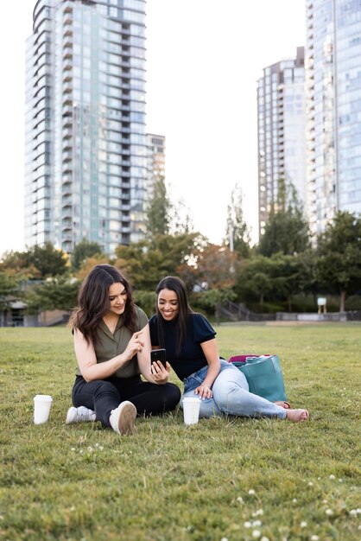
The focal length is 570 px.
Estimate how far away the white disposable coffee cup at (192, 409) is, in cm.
456.6
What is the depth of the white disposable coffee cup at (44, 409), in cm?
469.1
